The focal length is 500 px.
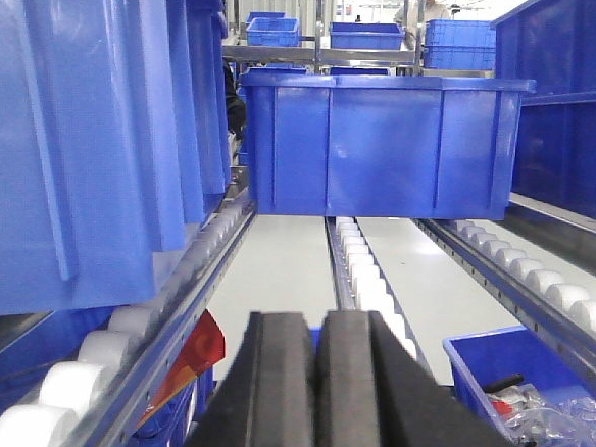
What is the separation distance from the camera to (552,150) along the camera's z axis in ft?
2.24

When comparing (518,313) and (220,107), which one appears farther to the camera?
(220,107)

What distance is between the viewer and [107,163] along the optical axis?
234 millimetres

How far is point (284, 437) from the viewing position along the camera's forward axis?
0.07 metres

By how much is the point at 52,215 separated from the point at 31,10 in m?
0.09

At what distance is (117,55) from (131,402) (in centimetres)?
17.0

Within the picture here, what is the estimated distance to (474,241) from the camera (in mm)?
627

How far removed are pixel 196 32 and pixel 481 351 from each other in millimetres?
950

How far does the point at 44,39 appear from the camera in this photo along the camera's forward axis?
0.21 metres

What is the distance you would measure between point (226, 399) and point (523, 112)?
78.2cm

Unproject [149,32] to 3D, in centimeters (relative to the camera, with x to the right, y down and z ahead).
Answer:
(-7.0, -9.0, 23.7)

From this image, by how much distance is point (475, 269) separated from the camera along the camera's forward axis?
0.60 meters

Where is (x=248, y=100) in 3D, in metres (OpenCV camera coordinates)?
(-0.055, -0.137, 0.559)

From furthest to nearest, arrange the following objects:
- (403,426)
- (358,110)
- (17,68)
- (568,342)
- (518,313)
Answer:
(358,110)
(518,313)
(568,342)
(17,68)
(403,426)

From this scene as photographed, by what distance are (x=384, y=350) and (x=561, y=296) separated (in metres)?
0.42

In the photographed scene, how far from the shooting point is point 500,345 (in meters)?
1.17

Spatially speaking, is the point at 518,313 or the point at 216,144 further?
the point at 216,144

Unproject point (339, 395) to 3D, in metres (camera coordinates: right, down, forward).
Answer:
(0.007, 0.028, 0.083)

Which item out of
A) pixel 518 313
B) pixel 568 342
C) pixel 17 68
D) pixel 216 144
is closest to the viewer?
pixel 17 68

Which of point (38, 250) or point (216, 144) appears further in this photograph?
point (216, 144)

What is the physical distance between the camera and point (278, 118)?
57.9 cm

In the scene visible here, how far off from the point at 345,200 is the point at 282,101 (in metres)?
0.15

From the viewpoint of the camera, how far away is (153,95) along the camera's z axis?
9.46 inches
